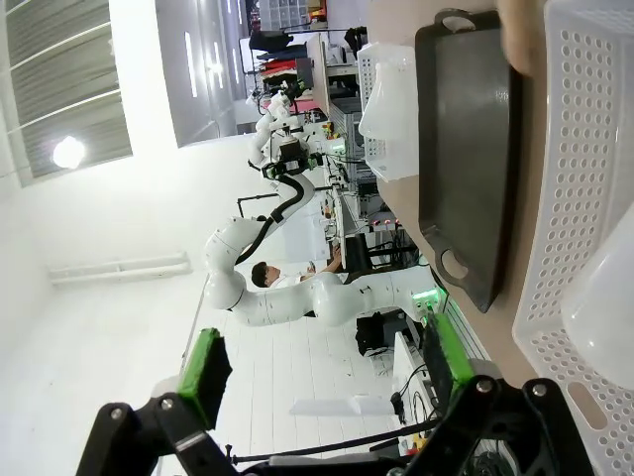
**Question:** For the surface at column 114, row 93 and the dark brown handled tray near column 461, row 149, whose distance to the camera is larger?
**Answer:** The surface at column 114, row 93

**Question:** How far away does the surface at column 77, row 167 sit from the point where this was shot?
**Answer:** 3.79m

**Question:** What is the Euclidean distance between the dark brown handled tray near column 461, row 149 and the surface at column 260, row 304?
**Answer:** 0.73m

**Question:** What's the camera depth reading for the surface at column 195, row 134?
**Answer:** 4.36m

